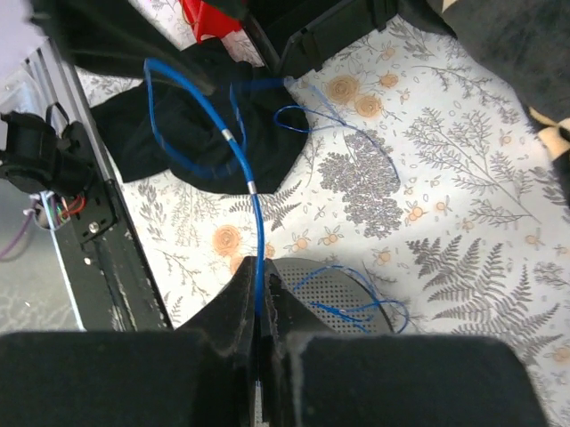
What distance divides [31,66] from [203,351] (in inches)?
32.71

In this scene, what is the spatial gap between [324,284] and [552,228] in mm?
230

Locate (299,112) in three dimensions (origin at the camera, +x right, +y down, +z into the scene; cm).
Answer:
(1.7, -12.3, 47.1)

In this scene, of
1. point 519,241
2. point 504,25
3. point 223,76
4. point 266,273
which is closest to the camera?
point 266,273

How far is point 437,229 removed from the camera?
41.8 cm

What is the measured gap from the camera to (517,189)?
1.330ft

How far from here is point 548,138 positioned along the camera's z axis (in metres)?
0.390

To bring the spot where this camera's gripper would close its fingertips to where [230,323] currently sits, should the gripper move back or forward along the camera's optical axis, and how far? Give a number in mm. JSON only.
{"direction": "back", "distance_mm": 67}

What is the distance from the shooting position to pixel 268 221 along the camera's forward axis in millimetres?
475

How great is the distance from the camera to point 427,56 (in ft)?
1.520

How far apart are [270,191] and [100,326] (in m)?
0.298

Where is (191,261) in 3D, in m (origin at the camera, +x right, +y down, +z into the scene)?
(-0.122, 0.063, 0.493)

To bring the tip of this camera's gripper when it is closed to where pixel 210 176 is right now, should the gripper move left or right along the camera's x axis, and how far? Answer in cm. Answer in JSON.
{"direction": "left", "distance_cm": 8.2}

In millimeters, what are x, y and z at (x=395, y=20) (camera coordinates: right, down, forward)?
(136, -238, 484)

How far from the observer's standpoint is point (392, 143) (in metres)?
0.453

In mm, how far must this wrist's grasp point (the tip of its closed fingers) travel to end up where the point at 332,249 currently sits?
304

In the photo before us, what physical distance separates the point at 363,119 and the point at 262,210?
0.164m

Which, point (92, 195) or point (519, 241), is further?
point (92, 195)

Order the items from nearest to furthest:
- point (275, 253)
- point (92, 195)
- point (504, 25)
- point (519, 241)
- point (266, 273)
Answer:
point (266, 273), point (504, 25), point (519, 241), point (275, 253), point (92, 195)

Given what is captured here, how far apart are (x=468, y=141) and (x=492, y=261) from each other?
5.16 inches

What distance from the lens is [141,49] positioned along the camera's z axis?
194 millimetres

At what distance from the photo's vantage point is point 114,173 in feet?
1.868

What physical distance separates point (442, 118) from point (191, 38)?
0.378 m

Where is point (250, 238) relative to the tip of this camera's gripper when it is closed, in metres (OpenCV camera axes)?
(-0.033, 0.012, 0.328)

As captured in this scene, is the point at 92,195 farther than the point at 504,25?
Yes

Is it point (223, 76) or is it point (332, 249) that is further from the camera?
point (223, 76)

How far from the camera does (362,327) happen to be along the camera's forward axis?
35.5cm
